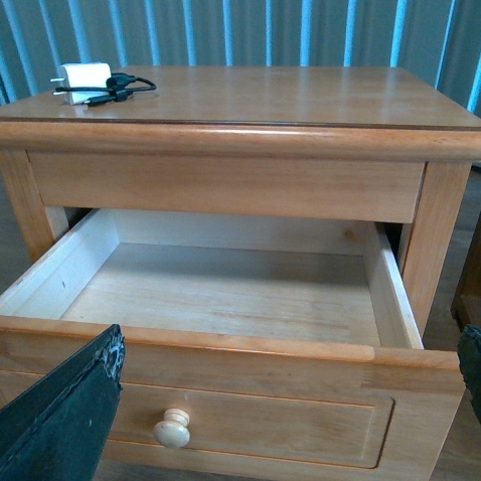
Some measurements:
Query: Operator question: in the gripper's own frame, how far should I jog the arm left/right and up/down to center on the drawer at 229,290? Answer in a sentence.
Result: Aligning the claw with the drawer at 229,290 in gripper coordinates takes 3.3 cm to the left and 21.0 cm down.
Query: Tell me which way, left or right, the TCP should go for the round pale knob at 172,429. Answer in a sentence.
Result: To line up with the round pale knob at 172,429, the gripper must shift left.
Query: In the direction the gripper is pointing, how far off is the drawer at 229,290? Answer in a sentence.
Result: Measured along the approach axis, the fingertips are short of the drawer at 229,290 by 30.1 cm.
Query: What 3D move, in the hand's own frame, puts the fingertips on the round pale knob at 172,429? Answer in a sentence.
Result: The hand-frame displacement from the fingertips to the round pale knob at 172,429 is 6.0 cm to the left, 16.9 cm down and 9.2 cm forward.
